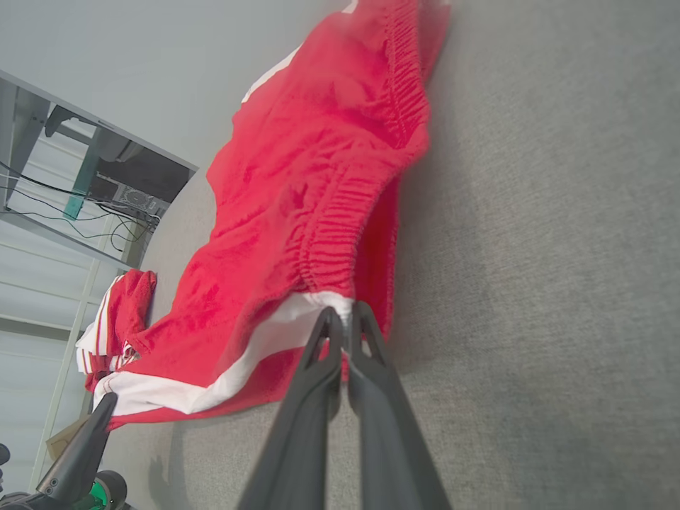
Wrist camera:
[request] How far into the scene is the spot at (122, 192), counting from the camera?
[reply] 1.218 metres
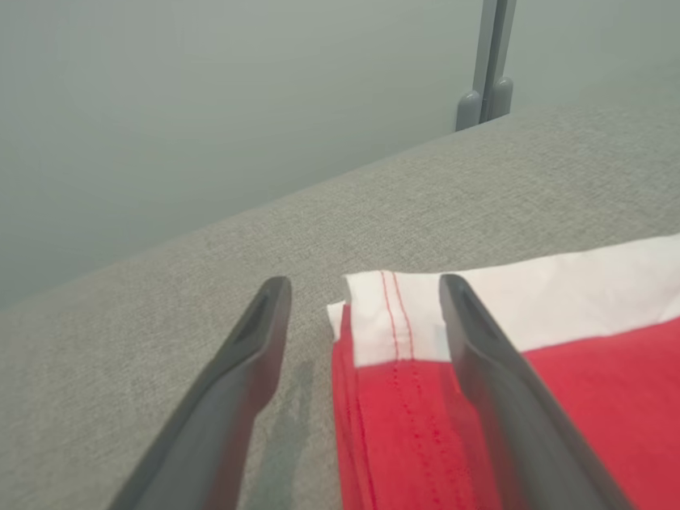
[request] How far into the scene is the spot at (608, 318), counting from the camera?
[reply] 0.132 metres
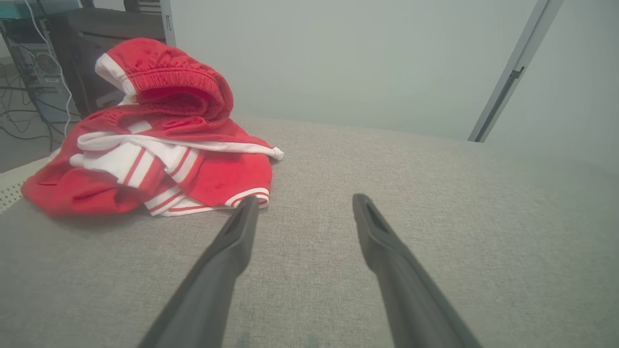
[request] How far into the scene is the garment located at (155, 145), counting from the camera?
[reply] 0.223 metres
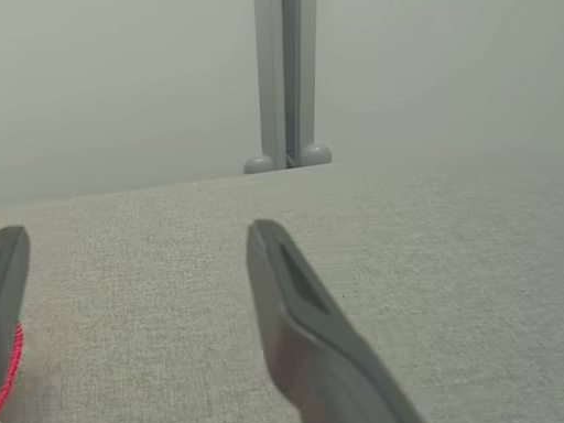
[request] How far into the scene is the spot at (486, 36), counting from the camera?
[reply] 0.697 metres
